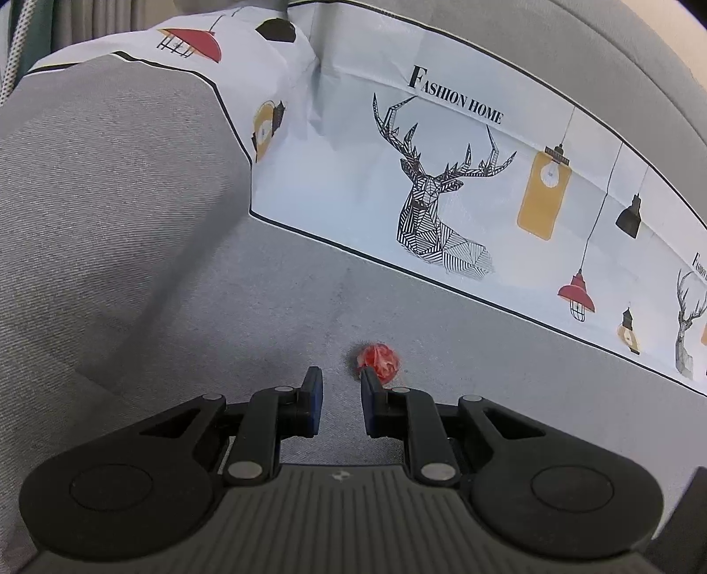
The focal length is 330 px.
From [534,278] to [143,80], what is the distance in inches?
17.72

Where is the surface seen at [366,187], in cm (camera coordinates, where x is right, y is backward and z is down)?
(2.5, -36.2, -12.3)

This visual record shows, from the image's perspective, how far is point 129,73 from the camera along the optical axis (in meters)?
0.15

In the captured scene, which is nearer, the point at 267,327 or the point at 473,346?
the point at 267,327

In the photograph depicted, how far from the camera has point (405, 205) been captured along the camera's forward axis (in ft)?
1.19

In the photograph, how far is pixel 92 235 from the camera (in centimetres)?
11.8

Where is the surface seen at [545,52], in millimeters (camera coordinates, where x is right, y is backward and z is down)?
(250, -264, -302)

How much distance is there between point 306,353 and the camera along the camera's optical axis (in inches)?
9.67

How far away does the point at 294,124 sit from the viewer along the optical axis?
344mm

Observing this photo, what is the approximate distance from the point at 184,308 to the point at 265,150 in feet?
0.55

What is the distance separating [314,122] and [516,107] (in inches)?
10.02

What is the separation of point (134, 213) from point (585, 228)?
0.50 metres

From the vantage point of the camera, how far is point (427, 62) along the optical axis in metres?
0.30

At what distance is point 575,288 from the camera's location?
374 millimetres

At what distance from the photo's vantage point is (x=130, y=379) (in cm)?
18.4

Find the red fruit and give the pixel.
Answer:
(379, 360)

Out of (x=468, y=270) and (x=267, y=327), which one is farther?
(x=468, y=270)

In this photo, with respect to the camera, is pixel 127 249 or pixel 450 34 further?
pixel 450 34
